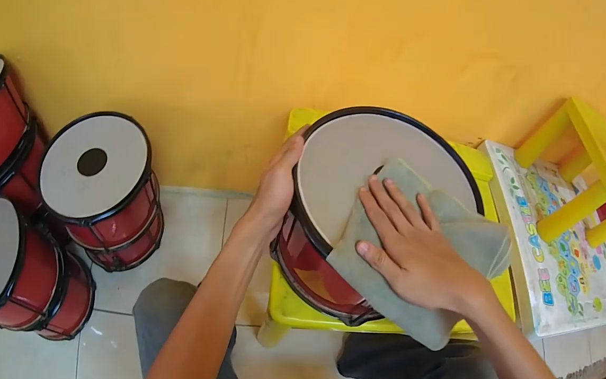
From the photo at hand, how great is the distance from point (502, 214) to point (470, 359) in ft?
1.257

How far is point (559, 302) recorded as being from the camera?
51.8cm

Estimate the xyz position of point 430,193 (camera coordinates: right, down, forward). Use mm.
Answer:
(159, 2, 388)

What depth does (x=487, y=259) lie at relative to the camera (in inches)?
13.16

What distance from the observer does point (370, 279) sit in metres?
0.312

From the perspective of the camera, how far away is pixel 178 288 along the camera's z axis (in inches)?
14.26

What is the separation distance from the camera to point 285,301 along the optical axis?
1.535 feet

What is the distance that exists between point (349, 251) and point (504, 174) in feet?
1.939

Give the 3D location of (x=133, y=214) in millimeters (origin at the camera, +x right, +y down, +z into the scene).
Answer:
(-401, 48, 694)

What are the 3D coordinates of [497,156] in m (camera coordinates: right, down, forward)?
(0.486, -0.100, 0.719)

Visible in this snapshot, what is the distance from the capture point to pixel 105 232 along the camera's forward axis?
65.8 cm

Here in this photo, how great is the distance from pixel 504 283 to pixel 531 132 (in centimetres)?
43.3

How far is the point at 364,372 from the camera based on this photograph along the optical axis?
64.7 cm

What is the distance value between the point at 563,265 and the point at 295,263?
0.641 meters

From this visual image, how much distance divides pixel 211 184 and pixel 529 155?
0.918 m

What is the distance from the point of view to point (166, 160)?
0.874 metres

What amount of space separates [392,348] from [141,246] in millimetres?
679

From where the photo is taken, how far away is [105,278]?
775mm
